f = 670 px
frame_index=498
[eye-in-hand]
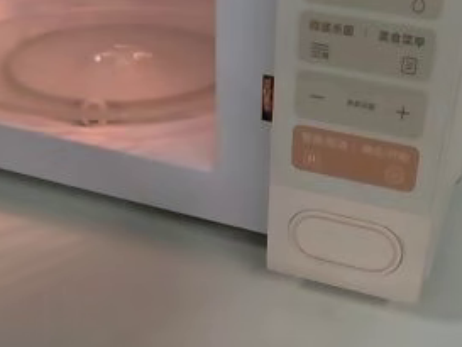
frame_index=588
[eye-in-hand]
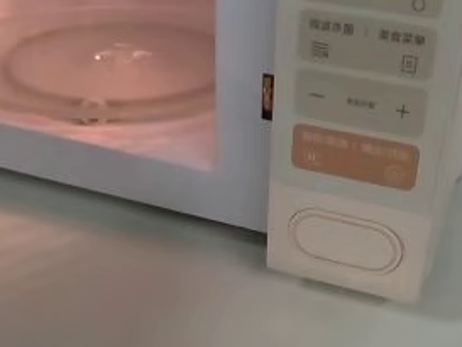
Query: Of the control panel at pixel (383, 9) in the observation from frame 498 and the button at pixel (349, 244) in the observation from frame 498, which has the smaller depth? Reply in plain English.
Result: Between the control panel at pixel (383, 9) in the observation from frame 498 and the button at pixel (349, 244) in the observation from frame 498, the one more in the foreground is the control panel.
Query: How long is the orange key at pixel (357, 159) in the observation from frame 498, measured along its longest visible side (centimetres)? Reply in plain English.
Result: Physically, the orange key at pixel (357, 159) in the observation from frame 498 is about 5.8 centimetres in length.
